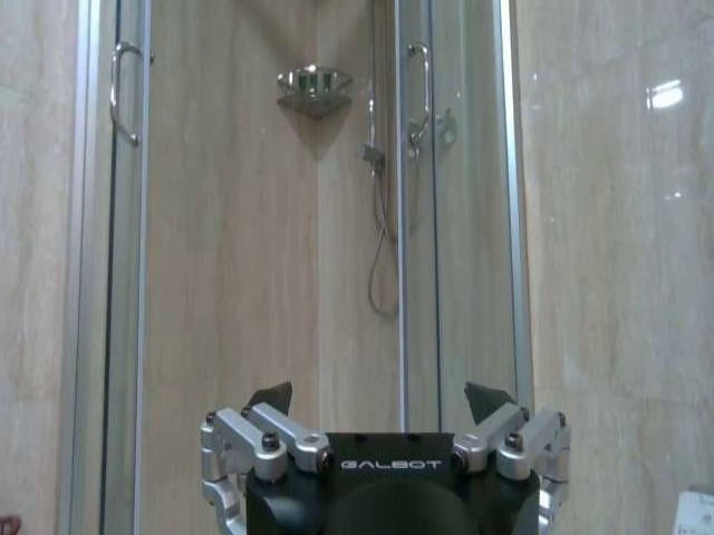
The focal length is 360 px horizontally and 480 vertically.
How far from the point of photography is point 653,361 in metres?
0.754

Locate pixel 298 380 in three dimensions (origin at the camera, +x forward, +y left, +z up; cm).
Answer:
(149.4, 24.4, -33.1)

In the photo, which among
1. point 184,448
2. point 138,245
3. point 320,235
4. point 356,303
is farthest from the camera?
point 320,235

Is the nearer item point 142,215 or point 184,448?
point 142,215

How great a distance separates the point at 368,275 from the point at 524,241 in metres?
0.593

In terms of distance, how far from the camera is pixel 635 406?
775mm

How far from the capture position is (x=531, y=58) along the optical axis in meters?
0.969

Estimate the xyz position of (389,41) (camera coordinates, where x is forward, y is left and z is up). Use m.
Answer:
(1.279, -0.114, 0.614)

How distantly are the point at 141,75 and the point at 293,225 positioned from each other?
0.831 meters

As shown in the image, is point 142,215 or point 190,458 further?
point 190,458

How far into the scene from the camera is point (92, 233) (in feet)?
3.325

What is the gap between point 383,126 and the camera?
134.2 centimetres

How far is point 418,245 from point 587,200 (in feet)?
1.516

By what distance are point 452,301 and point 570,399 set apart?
14.27 inches

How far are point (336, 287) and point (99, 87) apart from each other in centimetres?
91.5

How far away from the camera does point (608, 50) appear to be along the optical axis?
84.4cm

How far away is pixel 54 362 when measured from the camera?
97.1 centimetres

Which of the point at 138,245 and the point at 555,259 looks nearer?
the point at 138,245

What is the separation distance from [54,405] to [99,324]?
185 mm

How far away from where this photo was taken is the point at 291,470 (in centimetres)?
13.5

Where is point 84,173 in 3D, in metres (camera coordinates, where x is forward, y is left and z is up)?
(1.018, 0.768, 0.211)

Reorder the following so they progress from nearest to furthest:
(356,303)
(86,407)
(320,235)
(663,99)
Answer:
(663,99) → (86,407) → (356,303) → (320,235)

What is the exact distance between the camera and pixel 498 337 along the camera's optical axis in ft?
3.252
